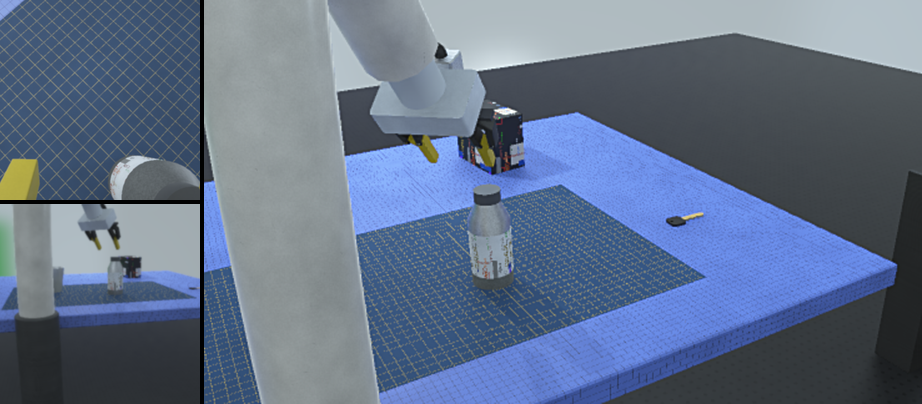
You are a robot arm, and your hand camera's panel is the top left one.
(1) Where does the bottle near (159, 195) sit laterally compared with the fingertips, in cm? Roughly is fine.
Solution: Something like 2 cm right.
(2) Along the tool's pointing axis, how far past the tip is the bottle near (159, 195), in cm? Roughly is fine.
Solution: About 2 cm along the axis.
